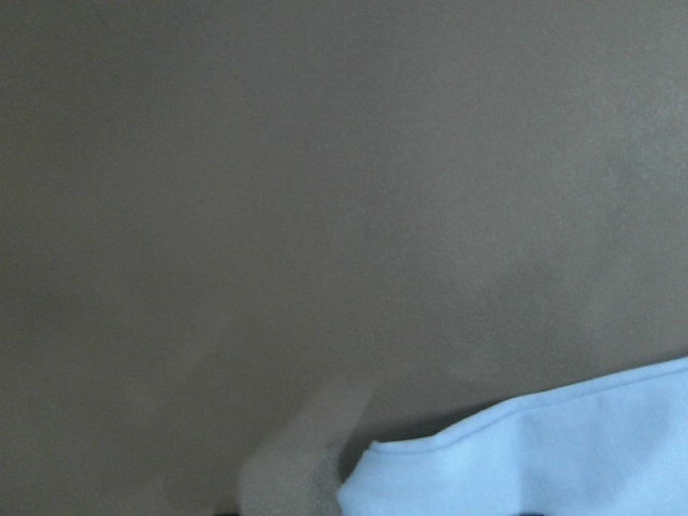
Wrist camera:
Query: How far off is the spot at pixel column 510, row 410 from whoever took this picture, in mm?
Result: 141
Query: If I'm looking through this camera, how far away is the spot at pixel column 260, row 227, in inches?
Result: 5.3
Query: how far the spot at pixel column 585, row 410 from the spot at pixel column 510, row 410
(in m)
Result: 0.023
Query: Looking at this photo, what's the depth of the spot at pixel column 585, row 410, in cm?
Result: 14.4
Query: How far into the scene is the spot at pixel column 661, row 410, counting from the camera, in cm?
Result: 14.5
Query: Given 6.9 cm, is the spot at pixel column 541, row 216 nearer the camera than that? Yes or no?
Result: No
